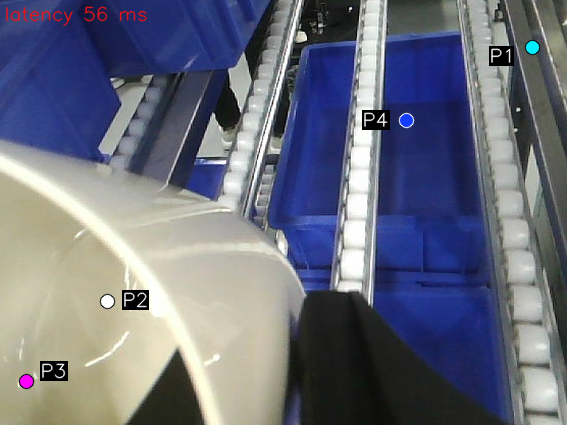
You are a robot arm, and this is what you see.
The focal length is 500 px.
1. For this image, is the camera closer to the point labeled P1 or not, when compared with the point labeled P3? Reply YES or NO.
NO.
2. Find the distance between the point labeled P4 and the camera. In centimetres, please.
108.3
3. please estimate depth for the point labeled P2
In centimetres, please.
15.6
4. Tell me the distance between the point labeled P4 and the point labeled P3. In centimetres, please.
102.3
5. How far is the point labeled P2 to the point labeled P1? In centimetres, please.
65.7
